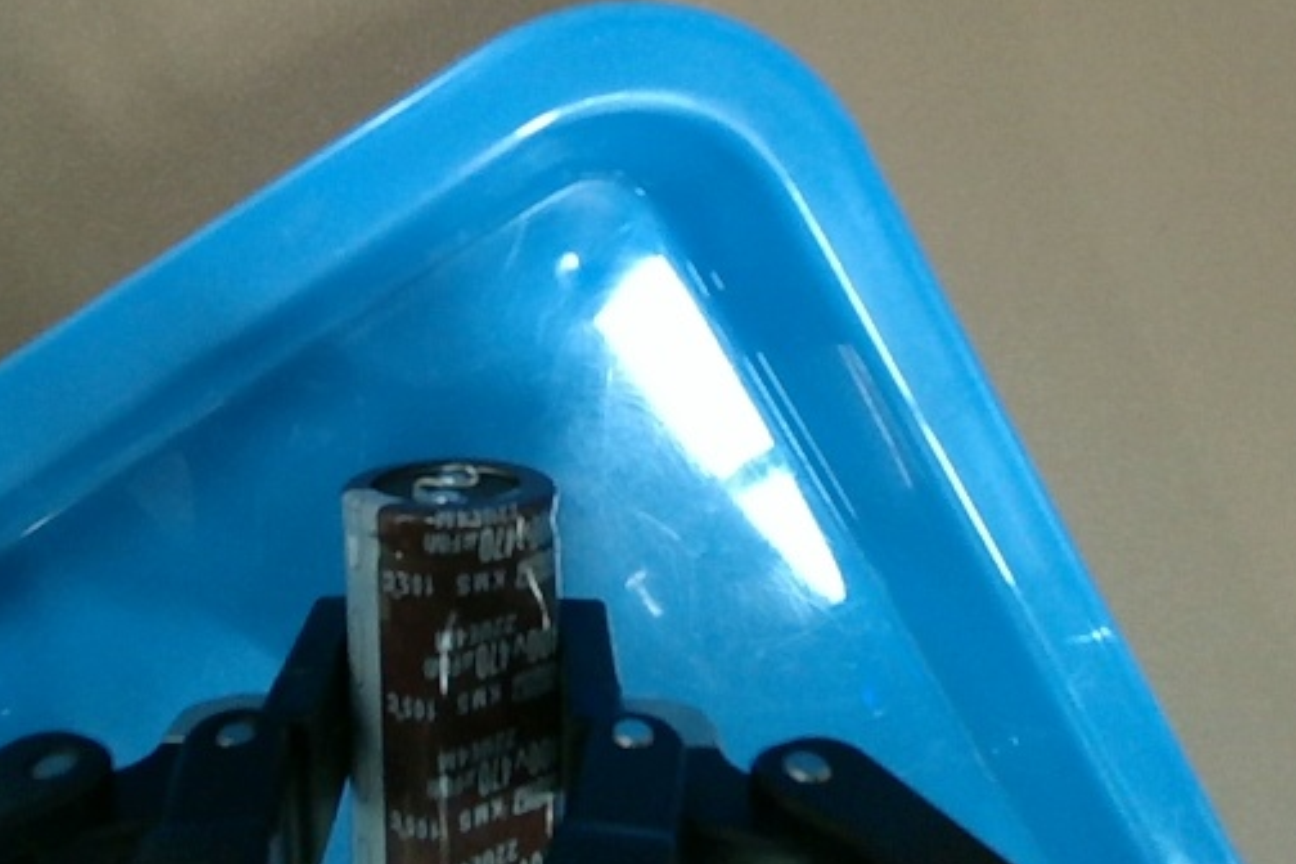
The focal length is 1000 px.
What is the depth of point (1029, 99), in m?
0.166
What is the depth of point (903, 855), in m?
0.095
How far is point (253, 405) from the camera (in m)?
0.156
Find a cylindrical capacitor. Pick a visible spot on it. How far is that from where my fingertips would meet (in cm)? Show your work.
Where the fingertips would meet: pixel (457, 691), depth ~ 16.4 cm
Cylindrical capacitor: pixel (451, 546), depth ~ 12.5 cm
Forward = object depth - fingertip depth = 12.5 - 16.4 = -3.9 cm
Right of the fingertips ~ 0.2 cm
Down from the fingertips ~ -3.3 cm
Straight-line distance = sqrt(forward**2 + right**2 + down**2) = sqrt((-3.9)**2 + 0.2**2 + (-3.3)**2) = 5.1 cm
